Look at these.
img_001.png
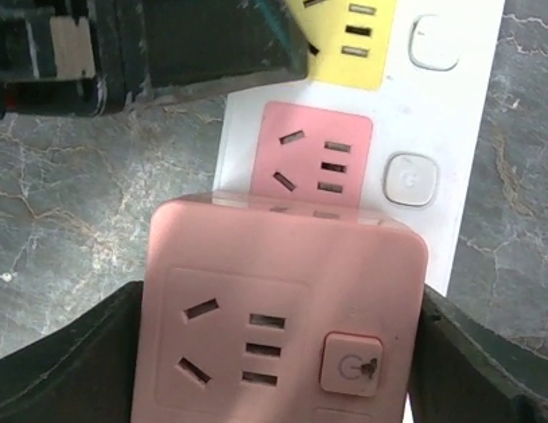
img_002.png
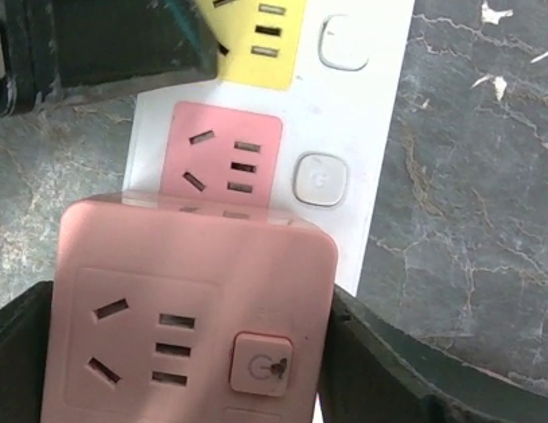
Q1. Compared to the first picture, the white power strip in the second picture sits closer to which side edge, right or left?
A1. left

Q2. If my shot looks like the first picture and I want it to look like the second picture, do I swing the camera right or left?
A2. right

